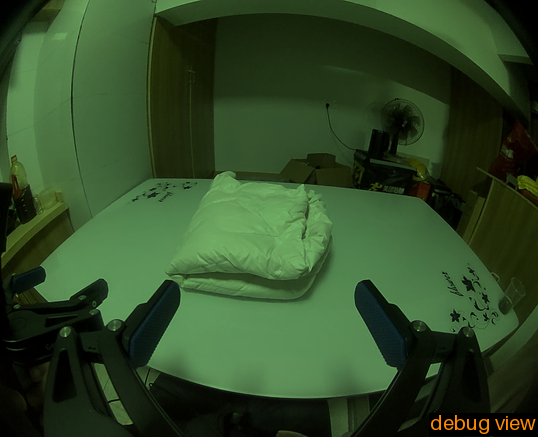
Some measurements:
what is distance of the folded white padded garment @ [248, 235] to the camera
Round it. About 0.34 m.
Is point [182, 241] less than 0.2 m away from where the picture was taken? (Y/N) N
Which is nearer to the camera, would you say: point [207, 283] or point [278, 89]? I'd say point [207, 283].
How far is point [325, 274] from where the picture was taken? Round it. Looks like 0.42 m.
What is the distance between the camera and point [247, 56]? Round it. 1.46 m.
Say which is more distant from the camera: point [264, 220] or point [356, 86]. Point [356, 86], by depth.
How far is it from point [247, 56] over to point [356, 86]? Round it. Approximately 1.07 m.
